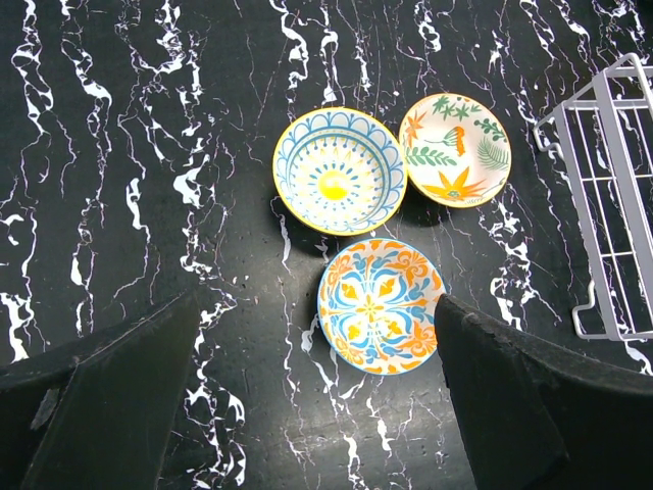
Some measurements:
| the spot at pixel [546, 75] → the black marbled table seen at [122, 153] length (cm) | 51.5 |
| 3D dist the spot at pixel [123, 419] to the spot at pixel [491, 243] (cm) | 42.7 |
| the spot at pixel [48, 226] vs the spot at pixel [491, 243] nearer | spot at pixel [48, 226] |
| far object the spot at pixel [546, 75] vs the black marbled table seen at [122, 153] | spot at pixel [546, 75] |
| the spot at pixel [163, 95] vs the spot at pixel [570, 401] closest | spot at pixel [570, 401] |
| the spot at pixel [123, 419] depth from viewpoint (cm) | 9.0 |
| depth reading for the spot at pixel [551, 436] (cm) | 7.8 |
